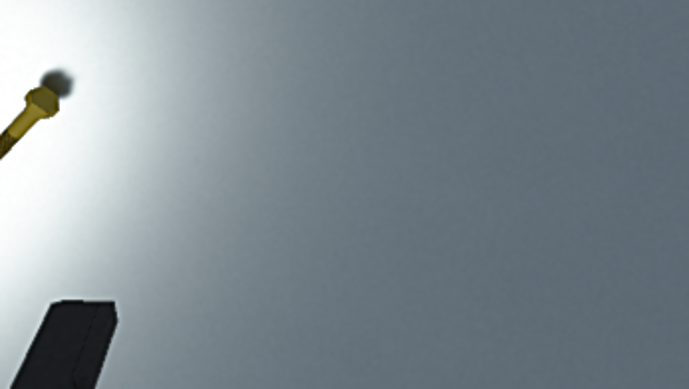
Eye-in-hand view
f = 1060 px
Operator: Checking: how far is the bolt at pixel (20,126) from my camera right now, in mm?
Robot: around 429 millimetres
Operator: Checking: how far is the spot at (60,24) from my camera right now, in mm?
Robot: around 410 millimetres
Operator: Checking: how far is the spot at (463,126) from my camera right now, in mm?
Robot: around 419 millimetres
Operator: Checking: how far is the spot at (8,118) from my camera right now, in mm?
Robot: around 440 millimetres
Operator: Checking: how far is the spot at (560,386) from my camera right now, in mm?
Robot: around 505 millimetres
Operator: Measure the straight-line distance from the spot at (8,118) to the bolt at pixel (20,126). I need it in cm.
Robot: around 1.4 centimetres
